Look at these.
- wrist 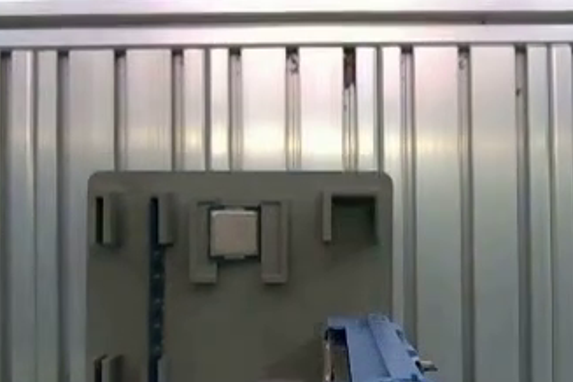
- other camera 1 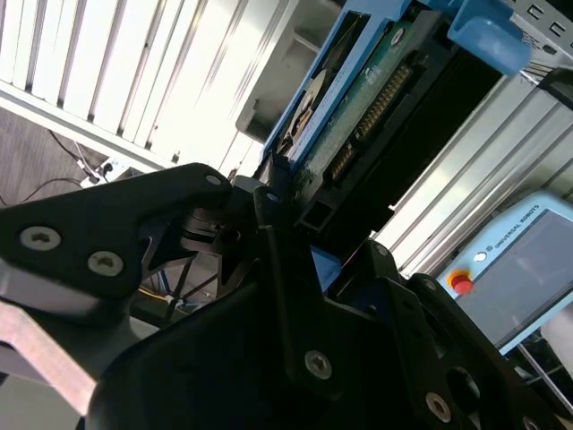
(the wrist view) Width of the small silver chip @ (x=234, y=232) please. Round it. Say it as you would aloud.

three centimetres

